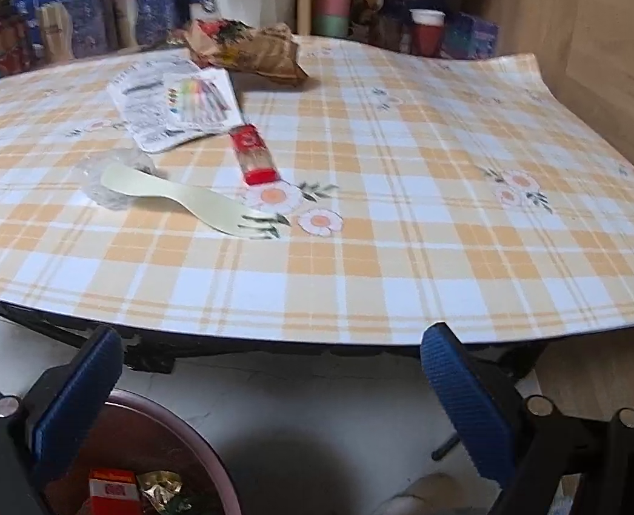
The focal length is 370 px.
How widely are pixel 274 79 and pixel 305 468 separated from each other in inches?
22.84

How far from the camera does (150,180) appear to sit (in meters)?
0.209

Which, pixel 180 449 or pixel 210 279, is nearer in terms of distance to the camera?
pixel 210 279

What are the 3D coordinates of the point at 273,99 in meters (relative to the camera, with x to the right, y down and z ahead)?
(-0.044, -0.170, 0.374)

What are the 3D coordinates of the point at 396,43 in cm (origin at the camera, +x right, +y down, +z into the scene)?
(16.8, -41.5, 63.8)

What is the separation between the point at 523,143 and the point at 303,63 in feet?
1.083

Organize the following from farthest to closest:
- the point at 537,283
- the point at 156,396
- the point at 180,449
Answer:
the point at 156,396 → the point at 180,449 → the point at 537,283

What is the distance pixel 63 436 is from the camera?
62 millimetres

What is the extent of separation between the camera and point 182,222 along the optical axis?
0.215 metres

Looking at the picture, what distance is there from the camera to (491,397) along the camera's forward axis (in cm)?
7.6

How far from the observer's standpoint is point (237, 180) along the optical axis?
0.253 m

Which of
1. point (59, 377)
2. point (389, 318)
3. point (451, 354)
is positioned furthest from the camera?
point (389, 318)

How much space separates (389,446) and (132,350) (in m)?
0.468

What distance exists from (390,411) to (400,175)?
0.508 metres

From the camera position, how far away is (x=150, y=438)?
31.9 centimetres

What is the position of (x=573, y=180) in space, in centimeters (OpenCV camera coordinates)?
(25.7, -6.9, 30.2)

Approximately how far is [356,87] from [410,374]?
534 millimetres

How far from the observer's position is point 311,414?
629 mm

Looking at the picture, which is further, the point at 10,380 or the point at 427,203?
the point at 10,380

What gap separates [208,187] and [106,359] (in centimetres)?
17.4

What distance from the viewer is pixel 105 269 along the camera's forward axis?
0.596ft

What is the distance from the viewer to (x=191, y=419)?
1.951 feet

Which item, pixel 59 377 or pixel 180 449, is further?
pixel 180 449
